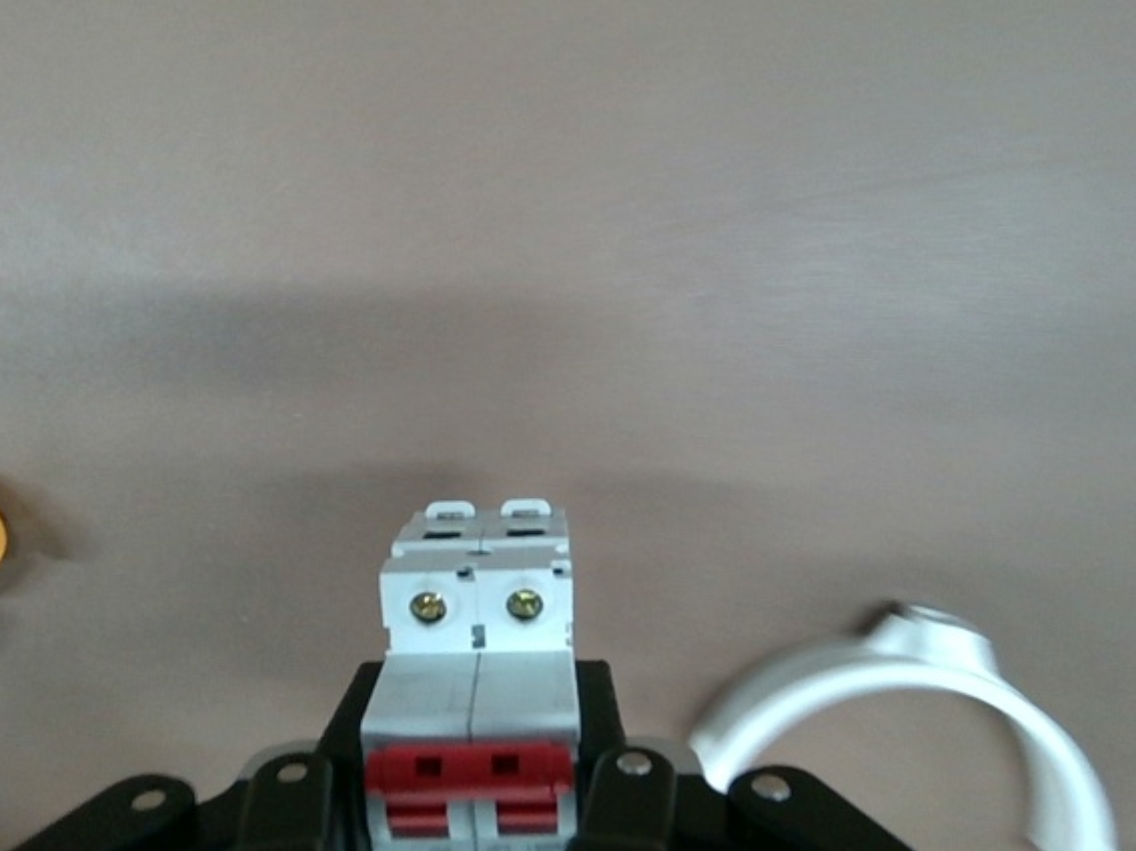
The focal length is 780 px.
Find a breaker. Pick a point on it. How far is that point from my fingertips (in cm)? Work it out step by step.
Where the fingertips would meet: pixel (482, 701), depth ≈ 16.4 cm
Breaker: pixel (469, 731), depth ≈ 12.5 cm
Forward = object depth - fingertip depth = 12.5 - 16.4 = -3.9 cm
Right of the fingertips ≈ 0.0 cm
Down from the fingertips ≈ -0.9 cm
Straight-line distance = √(forward² + right² + down²) = √((-3.9)² + 0.0² + (-0.9)²) = 4.0 cm
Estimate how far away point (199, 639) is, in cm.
25.1
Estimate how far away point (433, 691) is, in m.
0.133
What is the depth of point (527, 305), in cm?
22.9
